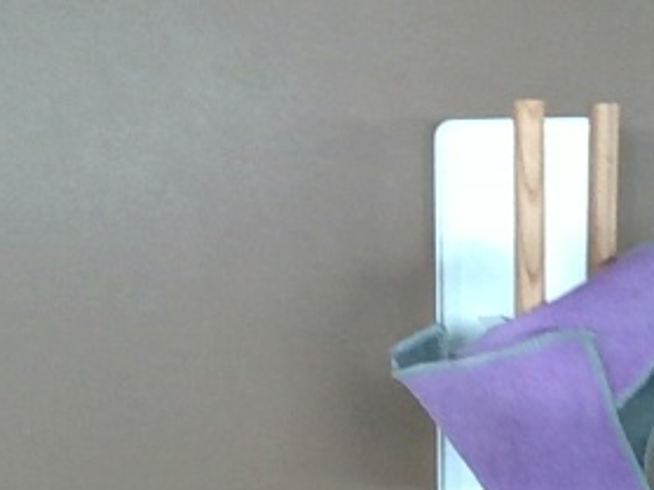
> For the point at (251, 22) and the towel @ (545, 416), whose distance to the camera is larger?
The point at (251, 22)
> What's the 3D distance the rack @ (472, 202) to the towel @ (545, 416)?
17.0 cm
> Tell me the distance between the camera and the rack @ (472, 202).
54.9 cm
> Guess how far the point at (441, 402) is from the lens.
45.2 cm
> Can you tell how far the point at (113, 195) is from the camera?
56.8 cm
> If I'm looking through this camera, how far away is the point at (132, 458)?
57.6 cm
